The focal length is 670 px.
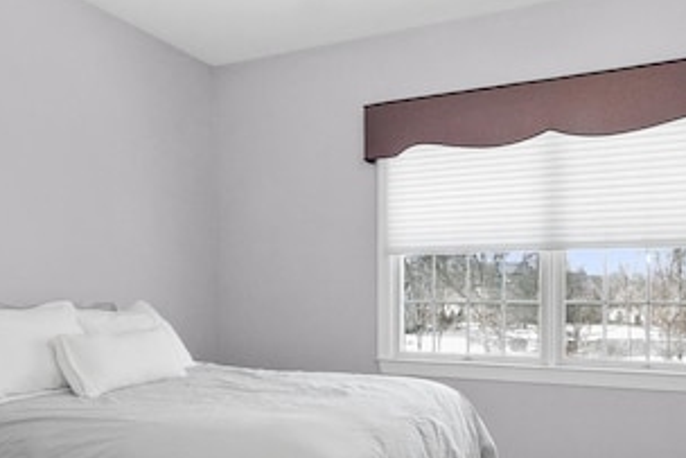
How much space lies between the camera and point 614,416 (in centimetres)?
357

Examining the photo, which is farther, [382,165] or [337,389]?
[382,165]

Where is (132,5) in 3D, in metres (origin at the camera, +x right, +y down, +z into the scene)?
(-1.18, -1.23, 3.76)

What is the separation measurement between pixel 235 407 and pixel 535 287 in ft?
7.28

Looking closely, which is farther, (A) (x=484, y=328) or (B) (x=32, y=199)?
(A) (x=484, y=328)

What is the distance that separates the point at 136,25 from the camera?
4.03 m

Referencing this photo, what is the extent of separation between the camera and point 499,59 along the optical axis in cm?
394

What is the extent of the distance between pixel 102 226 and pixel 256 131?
4.36 ft

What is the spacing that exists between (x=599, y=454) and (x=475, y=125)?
76.5 inches

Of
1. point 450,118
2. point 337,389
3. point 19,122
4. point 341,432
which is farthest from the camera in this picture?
point 450,118

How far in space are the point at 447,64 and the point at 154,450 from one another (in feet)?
9.87

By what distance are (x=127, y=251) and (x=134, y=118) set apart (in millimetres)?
799

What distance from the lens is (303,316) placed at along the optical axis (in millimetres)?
4349

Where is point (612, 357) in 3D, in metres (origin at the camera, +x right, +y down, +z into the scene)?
(1.47, 0.71, 3.68)

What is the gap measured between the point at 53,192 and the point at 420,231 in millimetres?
2092

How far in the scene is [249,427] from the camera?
1.89 m

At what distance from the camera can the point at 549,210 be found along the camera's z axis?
149 inches

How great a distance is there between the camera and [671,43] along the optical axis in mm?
3554

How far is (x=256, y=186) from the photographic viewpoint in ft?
14.9

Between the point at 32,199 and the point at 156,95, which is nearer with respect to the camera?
the point at 32,199

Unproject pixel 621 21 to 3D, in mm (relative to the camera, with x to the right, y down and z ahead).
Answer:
(1458, -1079, 3666)

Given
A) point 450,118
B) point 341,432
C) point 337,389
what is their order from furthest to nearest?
point 450,118 → point 337,389 → point 341,432

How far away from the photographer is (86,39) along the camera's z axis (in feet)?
12.0
